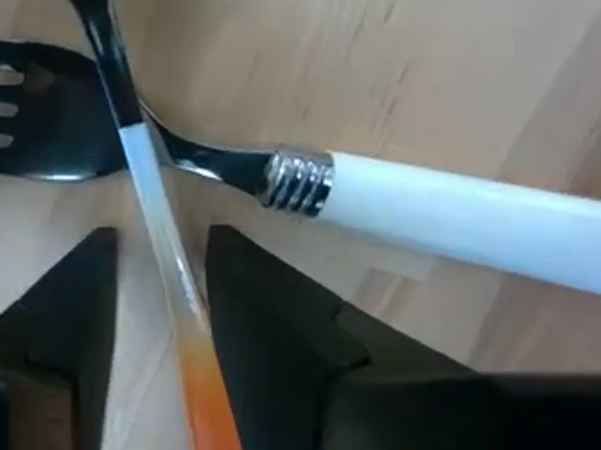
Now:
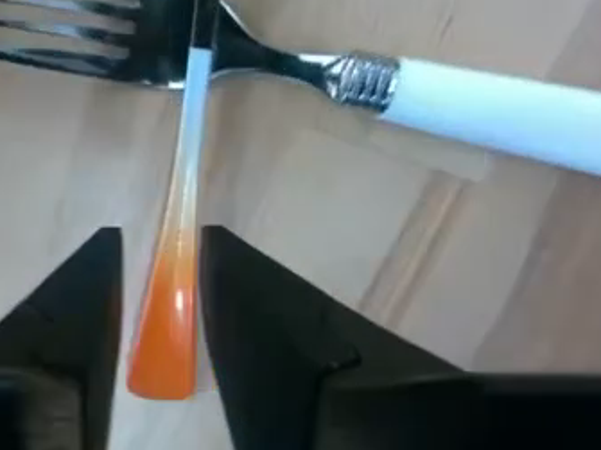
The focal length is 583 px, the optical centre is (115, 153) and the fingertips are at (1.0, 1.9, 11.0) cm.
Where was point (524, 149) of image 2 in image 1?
[476, 255]
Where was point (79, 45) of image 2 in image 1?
out of view
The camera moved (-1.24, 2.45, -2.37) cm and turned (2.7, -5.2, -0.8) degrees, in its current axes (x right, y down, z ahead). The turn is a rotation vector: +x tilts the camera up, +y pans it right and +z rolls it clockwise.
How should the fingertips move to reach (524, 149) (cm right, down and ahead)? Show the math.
Match in image 1: (476, 255)
Lens distortion: small
With the camera's turn undone = (476, 255) rotated by (-2.7, 5.2, 0.8) degrees = (556, 297)
Disparity in y = 297 − 149 = 148 px
Pixels from centre = 297 − 153 = 144 px
Depth = (focal length × move down − pixels from centre × move ahead) / disparity = (583 × 2.45 − 144 × (-2.37)) / 148 = (1428.35 − (-341.28)) / 148 = 1769.63 / 148 = 12.0 cm
Right of the camera = (x − centre x) × depth / focal length = (524 − 115) × 12.0 / 583 = 8.4 cm
Down from the camera = (y − centre y) × depth / focal length = (149 − 153) × 12.0 / 583 = -0.1 cm
Offset = (right, down, depth) − fingertips = (8.4, -0.1, 12.0) − (1.0, 1.9, 11.0) = (7.4, -2.0, 1.0) cm
Between the fingers? no
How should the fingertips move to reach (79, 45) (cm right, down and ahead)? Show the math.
Match in image 1: out of view, so can't triangulate
Depth ≈ 12.2 cm
Right of the camera = (x − centre x) × depth / focal length = (79 − 115) × 12.2 / 583 = -0.8 cm
Down from the camera = (y − centre y) × depth / focal length = (45 − 153) × 12.2 / 583 = -2.3 cm
Offset = (right, down, depth) − fingertips = (-0.8, -2.3, 12.2) − (1.0, 1.9, 11.0) = (-1.8, -4.2, 1.2) cm
Between the fingers? no
